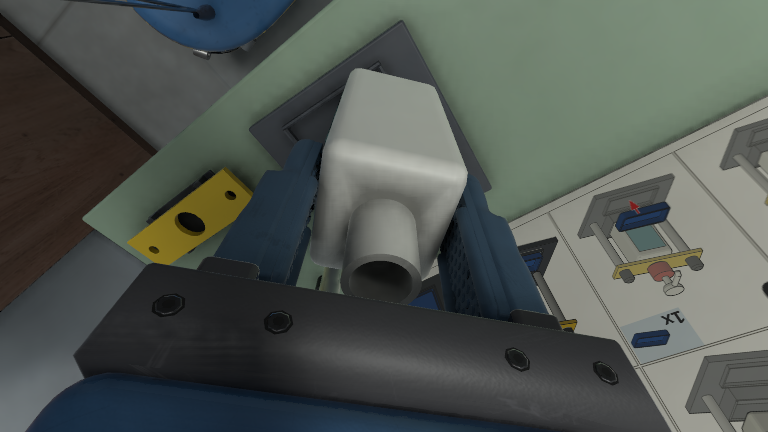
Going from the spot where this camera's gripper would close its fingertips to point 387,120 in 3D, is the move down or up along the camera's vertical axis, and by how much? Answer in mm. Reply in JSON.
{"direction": "up", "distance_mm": 23}

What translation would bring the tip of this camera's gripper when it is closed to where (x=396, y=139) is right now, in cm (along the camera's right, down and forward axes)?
(0.5, -1.3, -3.1)

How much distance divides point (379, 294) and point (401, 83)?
0.117m

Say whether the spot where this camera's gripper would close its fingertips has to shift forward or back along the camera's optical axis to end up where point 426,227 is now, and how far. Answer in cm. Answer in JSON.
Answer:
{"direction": "back", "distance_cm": 2.6}

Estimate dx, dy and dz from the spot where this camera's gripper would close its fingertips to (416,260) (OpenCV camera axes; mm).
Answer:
(10, 26, -49)

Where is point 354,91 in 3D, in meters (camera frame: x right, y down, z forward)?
(-0.013, -0.055, 0.155)

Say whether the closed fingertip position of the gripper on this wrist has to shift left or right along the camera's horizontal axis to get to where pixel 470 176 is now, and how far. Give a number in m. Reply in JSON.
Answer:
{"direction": "right", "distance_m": 0.036}

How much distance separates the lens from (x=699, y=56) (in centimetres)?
24.8

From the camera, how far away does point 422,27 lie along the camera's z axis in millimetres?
241

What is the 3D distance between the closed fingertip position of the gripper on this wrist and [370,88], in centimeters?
4.7

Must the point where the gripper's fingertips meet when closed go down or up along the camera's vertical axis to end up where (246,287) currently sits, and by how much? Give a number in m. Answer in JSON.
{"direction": "down", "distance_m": 0.026}

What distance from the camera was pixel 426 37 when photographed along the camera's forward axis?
245mm

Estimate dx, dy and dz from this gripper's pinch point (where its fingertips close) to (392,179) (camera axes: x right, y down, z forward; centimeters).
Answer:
(0.3, 0.1, -3.7)

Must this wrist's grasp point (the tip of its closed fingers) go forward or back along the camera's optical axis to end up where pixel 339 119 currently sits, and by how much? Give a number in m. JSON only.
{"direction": "back", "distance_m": 0.026}

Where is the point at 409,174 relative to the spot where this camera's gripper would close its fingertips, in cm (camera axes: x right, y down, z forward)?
(0.8, 0.0, -3.8)

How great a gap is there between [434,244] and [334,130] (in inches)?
2.16

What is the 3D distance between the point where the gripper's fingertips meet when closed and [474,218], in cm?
4.7

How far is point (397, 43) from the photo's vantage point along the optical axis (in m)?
0.236

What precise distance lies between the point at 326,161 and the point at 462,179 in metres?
0.045

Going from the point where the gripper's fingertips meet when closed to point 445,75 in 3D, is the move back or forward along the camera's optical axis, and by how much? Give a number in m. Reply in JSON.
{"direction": "forward", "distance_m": 0.106}
